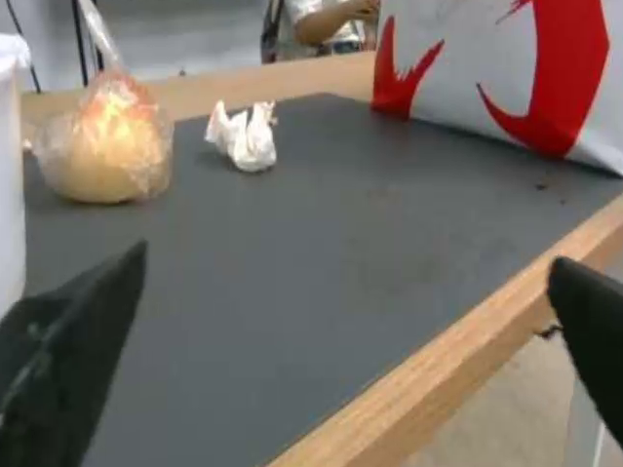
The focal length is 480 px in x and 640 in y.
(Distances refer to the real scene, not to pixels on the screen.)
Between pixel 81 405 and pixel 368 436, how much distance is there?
0.12m

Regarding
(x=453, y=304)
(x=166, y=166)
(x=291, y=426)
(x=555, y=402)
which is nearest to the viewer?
(x=291, y=426)

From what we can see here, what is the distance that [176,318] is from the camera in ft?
0.76

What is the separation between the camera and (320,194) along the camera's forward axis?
1.195 ft

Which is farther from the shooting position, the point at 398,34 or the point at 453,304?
the point at 398,34

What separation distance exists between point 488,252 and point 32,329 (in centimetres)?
26.5

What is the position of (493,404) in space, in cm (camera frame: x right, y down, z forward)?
(53.5, 37.5, 137.1)

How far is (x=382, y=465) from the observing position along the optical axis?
0.18 m

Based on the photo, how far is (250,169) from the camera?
391mm

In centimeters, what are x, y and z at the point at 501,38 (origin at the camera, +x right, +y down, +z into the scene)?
(17.1, -13.1, 43.3)

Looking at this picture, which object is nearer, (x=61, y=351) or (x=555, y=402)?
(x=61, y=351)

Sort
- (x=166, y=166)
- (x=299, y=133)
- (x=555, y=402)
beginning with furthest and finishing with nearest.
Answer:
(x=555, y=402) > (x=299, y=133) > (x=166, y=166)

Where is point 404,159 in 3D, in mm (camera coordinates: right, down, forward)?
(84, -50, 436)

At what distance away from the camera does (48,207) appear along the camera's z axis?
0.33 m

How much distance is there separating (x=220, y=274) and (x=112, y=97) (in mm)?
140

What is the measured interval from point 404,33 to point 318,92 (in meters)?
0.18

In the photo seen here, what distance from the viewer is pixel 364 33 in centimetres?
196.2

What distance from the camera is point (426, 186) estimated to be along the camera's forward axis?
1.249ft

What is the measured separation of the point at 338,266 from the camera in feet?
0.91

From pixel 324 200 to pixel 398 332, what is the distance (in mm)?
142

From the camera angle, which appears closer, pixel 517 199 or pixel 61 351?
pixel 61 351

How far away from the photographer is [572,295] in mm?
106

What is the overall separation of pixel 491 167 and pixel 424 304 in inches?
8.59
